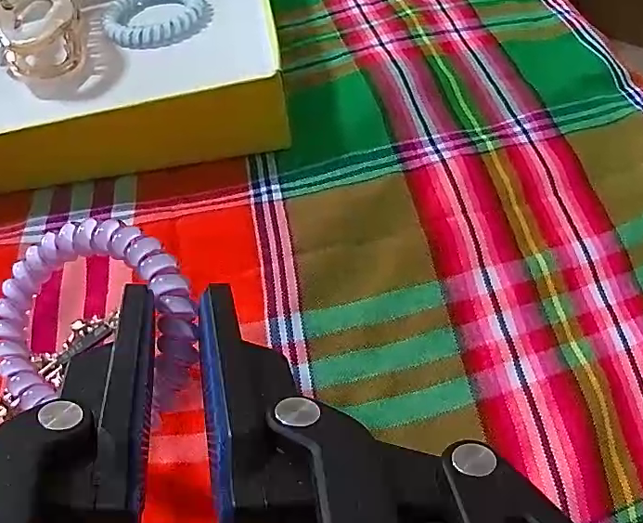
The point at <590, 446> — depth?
13.8 cm
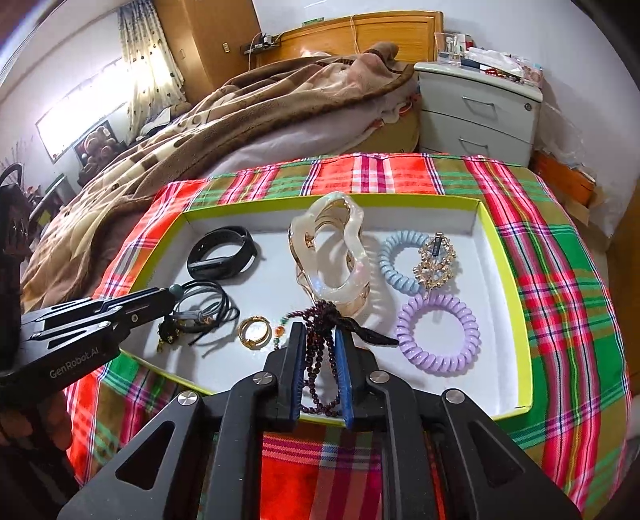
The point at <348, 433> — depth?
11.0 cm
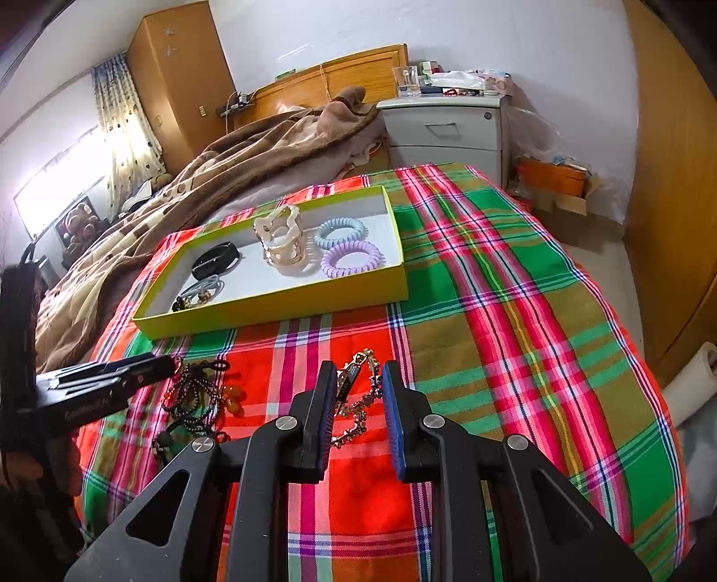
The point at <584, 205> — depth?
72.1 cm
